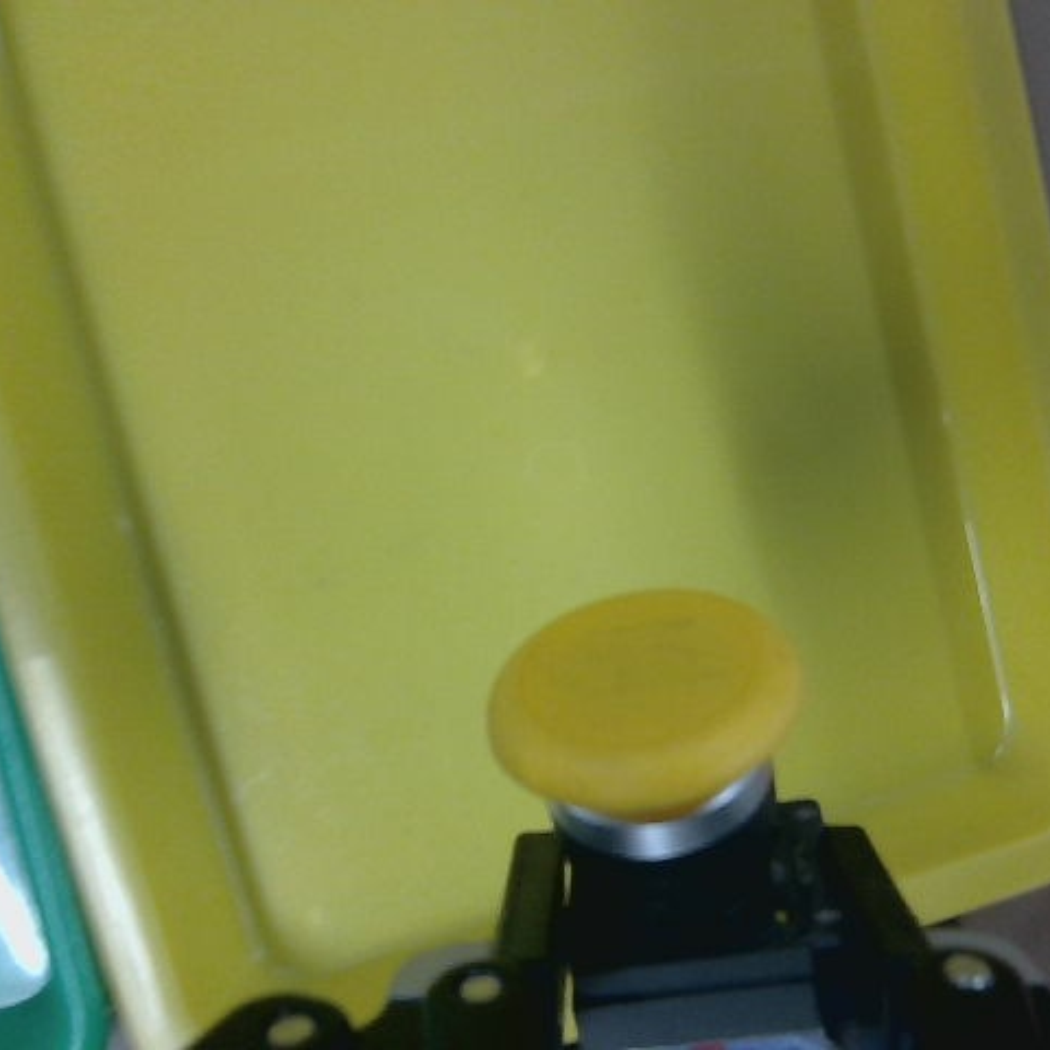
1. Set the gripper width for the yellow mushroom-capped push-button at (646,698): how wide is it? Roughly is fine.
4 centimetres
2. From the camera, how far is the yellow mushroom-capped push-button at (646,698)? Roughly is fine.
14 centimetres
